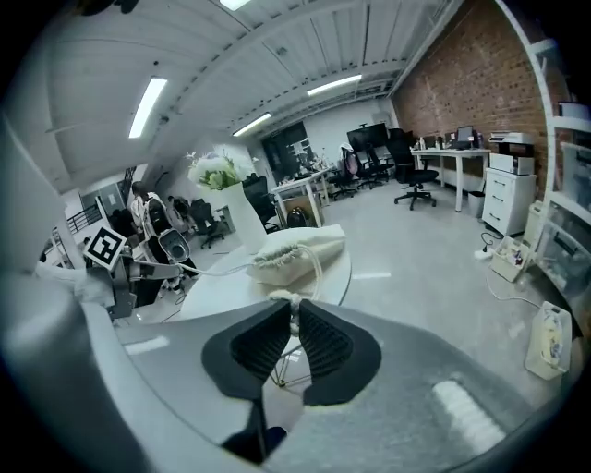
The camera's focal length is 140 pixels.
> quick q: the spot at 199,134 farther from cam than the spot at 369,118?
No
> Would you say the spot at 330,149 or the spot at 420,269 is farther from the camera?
The spot at 330,149
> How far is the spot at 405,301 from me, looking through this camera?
70 centimeters
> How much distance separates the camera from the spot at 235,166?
35 centimeters
